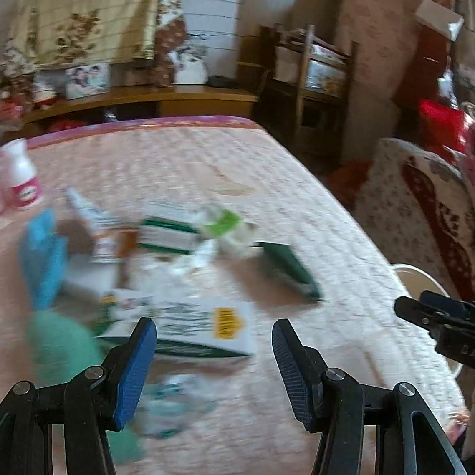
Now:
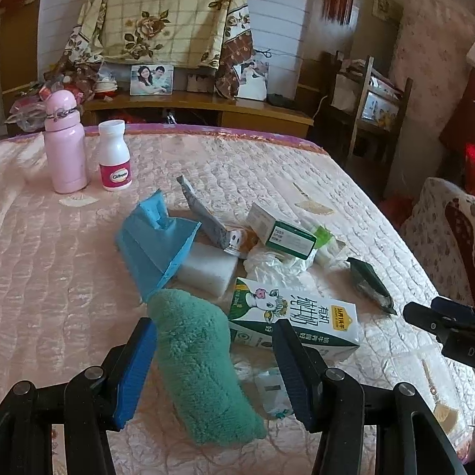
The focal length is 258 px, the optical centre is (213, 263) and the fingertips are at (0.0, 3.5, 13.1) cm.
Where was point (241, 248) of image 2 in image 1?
[122, 254]
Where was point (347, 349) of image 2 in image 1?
[238, 359]
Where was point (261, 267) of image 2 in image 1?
[136, 272]
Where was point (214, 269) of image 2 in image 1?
[90, 281]
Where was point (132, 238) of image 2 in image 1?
[26, 259]
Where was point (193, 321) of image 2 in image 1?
[54, 342]
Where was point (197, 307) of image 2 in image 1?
[57, 328]
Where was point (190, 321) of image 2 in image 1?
[51, 342]
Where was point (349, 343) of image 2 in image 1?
[235, 353]
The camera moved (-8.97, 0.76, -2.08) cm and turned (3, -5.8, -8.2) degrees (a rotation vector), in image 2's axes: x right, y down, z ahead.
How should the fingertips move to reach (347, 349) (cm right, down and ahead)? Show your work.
Match in image 1: (238, 359)
Lens distortion: too large to triangulate
Depth by eye: about 19.0 cm
Right of the camera: about 11.5 cm
Down from the camera: about 7.4 cm
From the fingertips = (right, down, depth) - fingertips = (11.5, 7.4, 19.0) - (0.0, 3.5, 13.1) = (11.5, 3.9, 5.9) cm
Between the fingers? no
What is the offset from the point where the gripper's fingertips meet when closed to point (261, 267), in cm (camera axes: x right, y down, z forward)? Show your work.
Match in image 1: (136, 272)
Lens distortion: small
Corrected for the turn = (136, 272) rotated by (-3, 5.8, 8.2) degrees = (162, 276)
Shift in x = 162 - 261 = -99 px
Pixels from centre = 162 - 213 = -51 px
Depth = (focal length * move right - pixels from centre * move ahead) / shift = (258 * (-8.97) - (-51) * (-2.08)) / (-99) = (-2314.26 - 106.08) / (-99) = -2420.34 / (-99) = 24.4 cm
Right of the camera = (x - centre x) * depth / focal length = (261 - 213) * 24.4 / 258 = 4.5 cm
Down from the camera = (y - centre y) * depth / focal length = (267 - 263) * 24.4 / 258 = 0.4 cm
From the fingertips = (right, down, depth) - fingertips = (4.5, 0.4, 24.4) - (0.0, 3.5, 13.1) = (4.5, -3.1, 11.3) cm
Between the fingers? no
